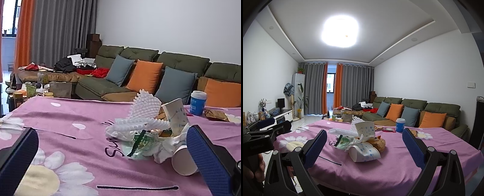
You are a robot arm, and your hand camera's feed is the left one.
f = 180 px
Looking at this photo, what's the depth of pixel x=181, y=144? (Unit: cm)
Approximately 30.5cm
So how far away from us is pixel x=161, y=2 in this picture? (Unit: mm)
Approximately 2472mm
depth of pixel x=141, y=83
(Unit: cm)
Approximately 219.0cm
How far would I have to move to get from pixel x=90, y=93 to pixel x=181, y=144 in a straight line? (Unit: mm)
Approximately 2094mm
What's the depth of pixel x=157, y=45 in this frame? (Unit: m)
Approximately 2.629m
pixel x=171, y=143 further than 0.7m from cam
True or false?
False
